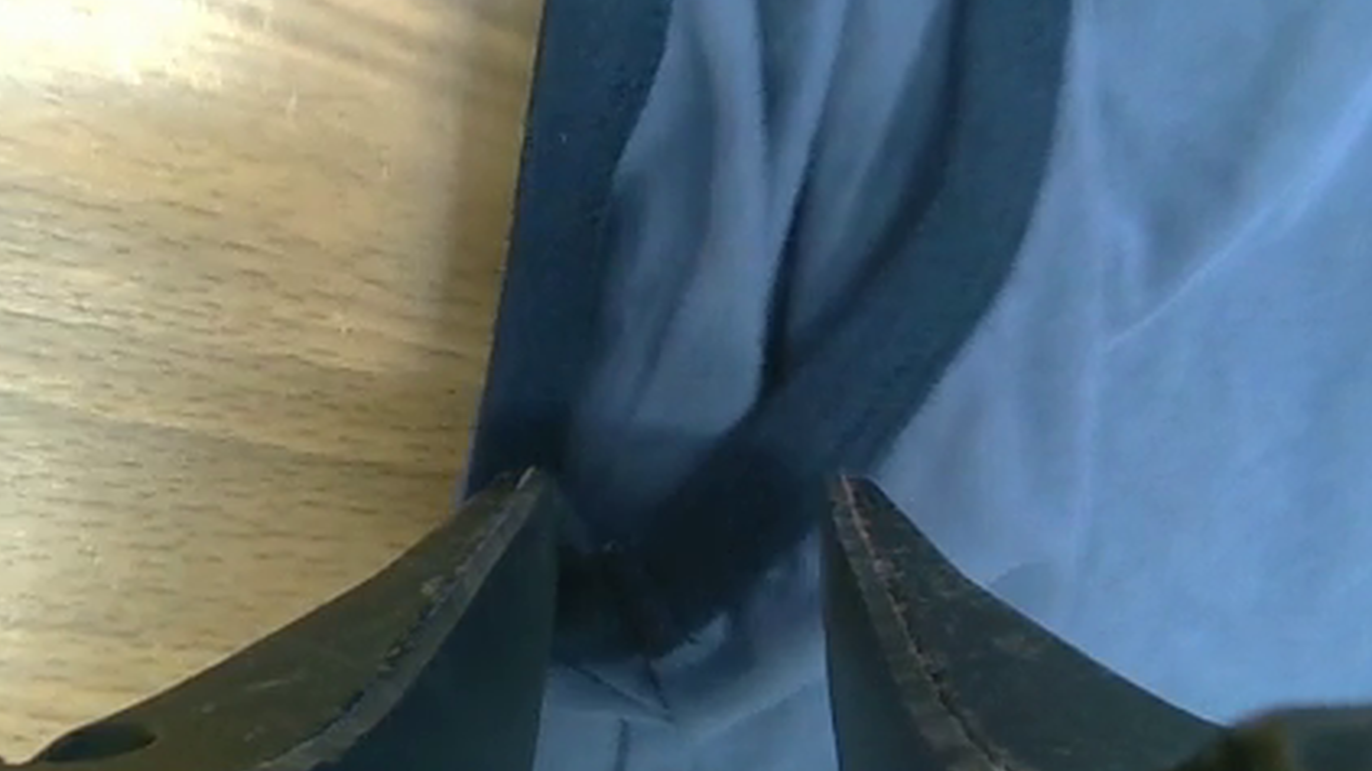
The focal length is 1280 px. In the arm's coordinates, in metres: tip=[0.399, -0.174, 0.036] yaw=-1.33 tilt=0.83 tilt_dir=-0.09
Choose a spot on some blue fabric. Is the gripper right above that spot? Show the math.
Blue fabric: pixel (1360, 392)
Where the gripper would land: (659, 481)
Offset right in the picture: about 0.119 m
Offset up in the picture: about 0.005 m
Picture right, in the arm's axes = (cos(yaw), sin(yaw)) = (cos(-1.33), sin(-1.33)) = (0.238, -0.971)
Picture up, in the arm's axes = (-sin(yaw), cos(yaw)) = (0.971, 0.238)
Move = offset right * picture right + offset up * picture up = 0.119 * (0.238, -0.971) + 0.005 * (0.971, 0.238) = (0.033, -0.114) m
Target = tip + move = (0.399, -0.174) + (0.033, -0.114) = (0.432, -0.288) m
Distance to move = sqrt(0.033^2 + (-0.114)^2) = 0.119 m
Lined up (within 0.02 m)? 0.119 >= 0.02, so no
